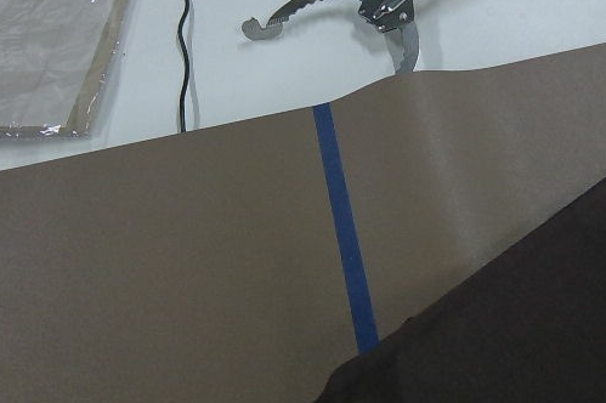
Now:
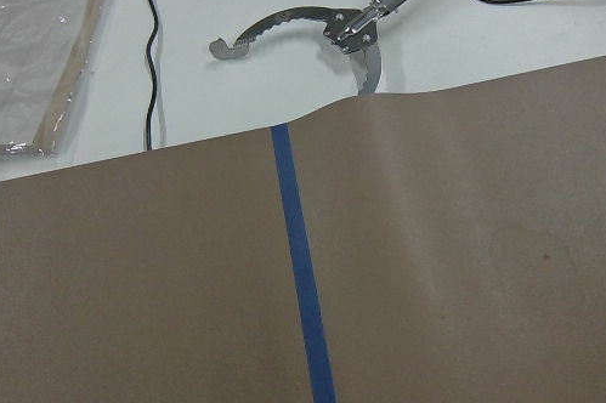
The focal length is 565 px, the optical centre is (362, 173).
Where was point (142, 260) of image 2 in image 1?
[185, 242]
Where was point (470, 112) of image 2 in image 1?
[520, 90]
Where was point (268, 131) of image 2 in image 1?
[310, 111]
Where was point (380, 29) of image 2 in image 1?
[417, 7]
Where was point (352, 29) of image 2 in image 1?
[388, 7]
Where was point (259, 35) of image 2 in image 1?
[292, 15]
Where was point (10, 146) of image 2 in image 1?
[44, 128]
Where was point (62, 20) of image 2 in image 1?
[92, 0]
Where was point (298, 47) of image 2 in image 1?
[332, 27]
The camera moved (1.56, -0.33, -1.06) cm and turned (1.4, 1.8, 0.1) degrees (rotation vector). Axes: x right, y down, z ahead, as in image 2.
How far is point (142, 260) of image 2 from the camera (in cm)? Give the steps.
In image 1: (185, 242)
Lens distortion: small
Corrected for the turn = (185, 242) rotated by (-1.4, -1.8, -0.1) degrees = (165, 257)
Disparity in x = 165 - 142 = 23 px
Pixels from centre = 165 - 362 = -197 px
Depth = (focal length × move right - pixels from centre × move ahead) / disparity = (565 × 1.56 - (-197) × (-1.06)) / 23 = (881.4 - 208.82) / 23 = 672.58 / 23 = 29.2 cm
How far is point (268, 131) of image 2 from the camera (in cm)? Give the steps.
In image 1: (310, 111)
Lens distortion: small
Corrected for the turn = (310, 111) rotated by (-1.4, -1.8, -0.1) degrees = (292, 125)
Disparity in x = 292 - 268 = 24 px
Pixels from centre = 292 - 362 = -70 px
Depth = (focal length × move right - pixels from centre × move ahead) / disparity = (565 × 1.56 - (-70) × (-1.06)) / 24 = (881.4 - 74.2) / 24 = 807.2 / 24 = 33.6 cm
